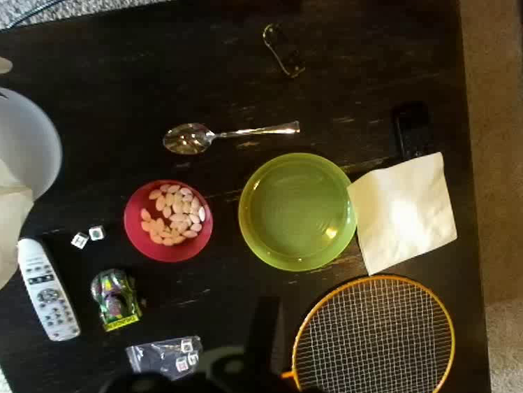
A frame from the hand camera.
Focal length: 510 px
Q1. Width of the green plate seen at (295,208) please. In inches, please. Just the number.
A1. 7.0

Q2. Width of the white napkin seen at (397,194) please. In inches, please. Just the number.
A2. 6.0

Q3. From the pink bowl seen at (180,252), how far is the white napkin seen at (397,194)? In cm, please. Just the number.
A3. 34.9

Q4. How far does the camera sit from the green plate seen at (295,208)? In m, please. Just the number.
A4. 0.805

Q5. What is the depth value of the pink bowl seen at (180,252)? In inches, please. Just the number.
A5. 30.4

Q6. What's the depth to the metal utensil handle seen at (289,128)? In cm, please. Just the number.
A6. 76.1

